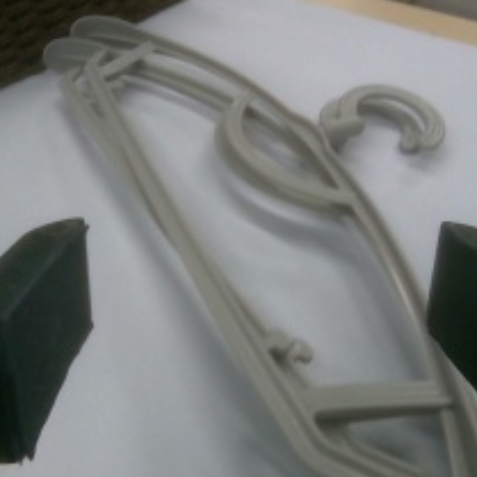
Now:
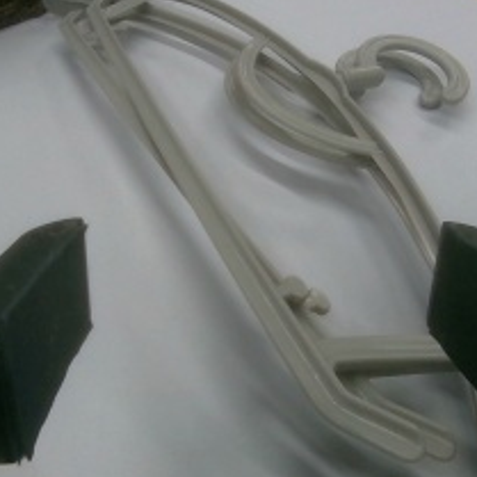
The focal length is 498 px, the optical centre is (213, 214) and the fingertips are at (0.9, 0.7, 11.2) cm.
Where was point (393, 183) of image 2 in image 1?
[372, 233]
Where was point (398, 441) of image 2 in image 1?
out of view
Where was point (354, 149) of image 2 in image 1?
[335, 200]
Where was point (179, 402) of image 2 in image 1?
[175, 450]
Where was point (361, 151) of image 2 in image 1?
[342, 202]
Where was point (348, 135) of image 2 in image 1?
[329, 186]
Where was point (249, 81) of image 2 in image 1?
[236, 134]
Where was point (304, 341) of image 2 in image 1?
[286, 392]
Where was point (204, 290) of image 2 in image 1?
[197, 340]
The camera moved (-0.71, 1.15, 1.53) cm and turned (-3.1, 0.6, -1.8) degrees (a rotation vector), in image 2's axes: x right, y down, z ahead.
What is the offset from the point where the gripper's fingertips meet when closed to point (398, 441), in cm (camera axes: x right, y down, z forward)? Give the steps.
In image 1: out of view, so can't triangulate
Depth ≈ 12.8 cm
Right of the camera = (x − centre x) × depth ÷ focal length = (398 − 213) × 12.8 ÷ 498 = 4.8 cm
Down from the camera = (y − centre y) × depth ÷ focal length = (441 − 214) × 12.8 ÷ 498 = 5.8 cm
From the fingertips = (right, down, depth) − fingertips = (4.8, 5.8, 12.8) − (0.9, 0.7, 11.2) = (3.9, 5.1, 1.6) cm
Between the fingers? no
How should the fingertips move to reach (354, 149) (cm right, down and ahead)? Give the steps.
In image 1: (335, 200)
Lens distortion: small
With the camera's turn undone = (335, 200) rotated by (3.1, -0.6, 1.8) degrees = (331, 177)
Disparity in y = 177 − 149 = 28 px
Pixels from centre = 177 − 214 = -37 px
Depth = (focal length × move down − pixels from centre × move ahead) ÷ disparity = (498 × 1.15 − (-37) × 1.53) ÷ 28 = (572.7 − (-56.61)) ÷ 28 = 629.31 ÷ 28 = 22.5 cm
Right of the camera = (x − centre x) × depth ÷ focal length = (354 − 213) × 22.5 ÷ 498 = 6.4 cm
Down from the camera = (y − centre y) × depth ÷ focal length = (149 − 214) × 22.5 ÷ 498 = -2.9 cm
From the fingertips = (right, down, depth) − fingertips = (6.4, -2.9, 22.5) − (0.9, 0.7, 11.2) = (5.5, -3.6, 11.3) cm
Between the fingers? no
